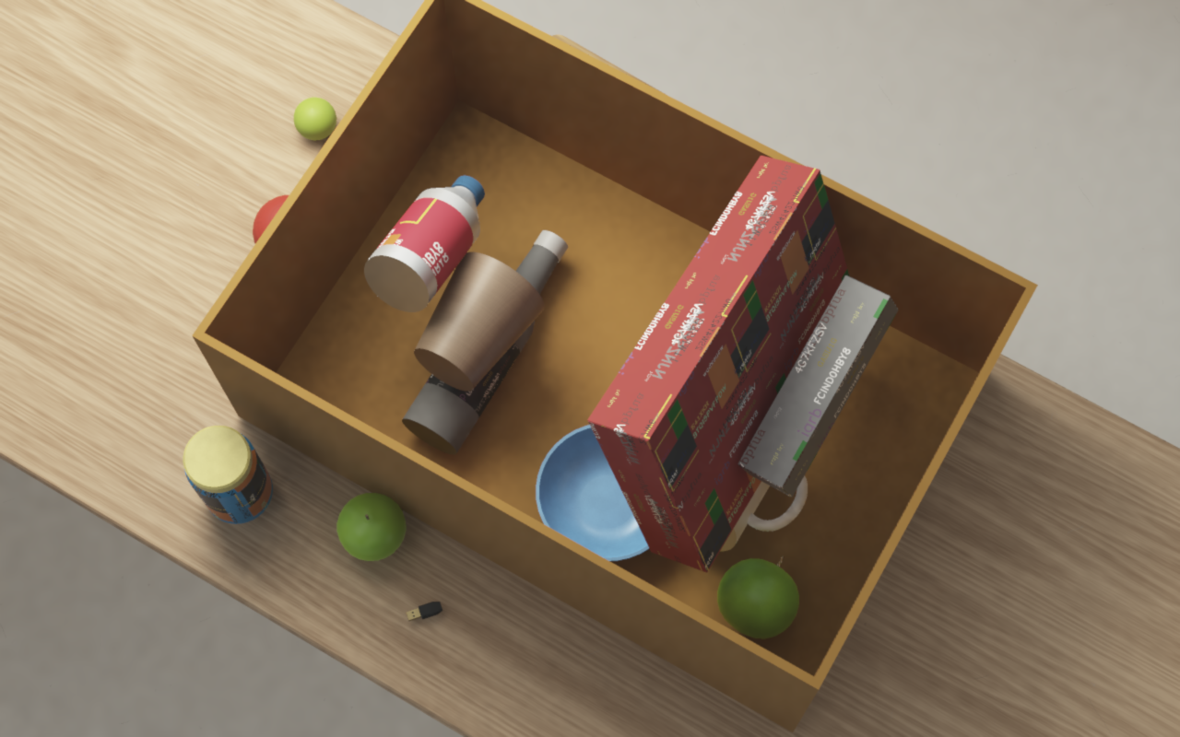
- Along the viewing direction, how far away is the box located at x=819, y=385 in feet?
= 5.3
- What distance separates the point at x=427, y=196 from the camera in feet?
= 5.6
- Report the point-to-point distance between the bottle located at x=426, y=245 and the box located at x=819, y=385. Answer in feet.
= 1.2
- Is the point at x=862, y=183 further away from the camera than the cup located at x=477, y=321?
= yep
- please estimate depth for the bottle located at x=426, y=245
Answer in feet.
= 5.5
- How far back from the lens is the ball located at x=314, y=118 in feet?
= 6.2
